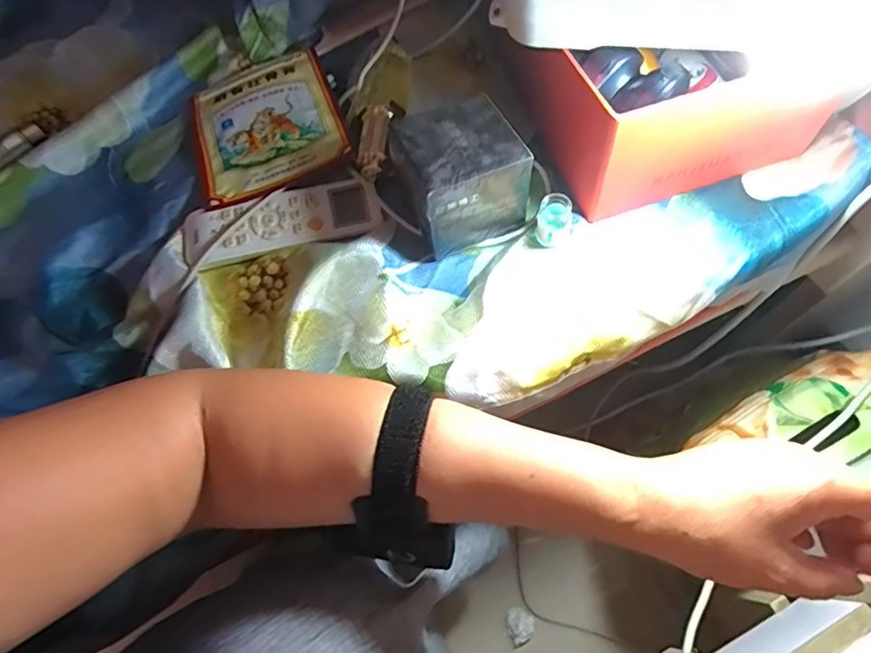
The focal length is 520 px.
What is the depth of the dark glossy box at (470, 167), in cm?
33.6
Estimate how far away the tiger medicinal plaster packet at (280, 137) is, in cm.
39.7
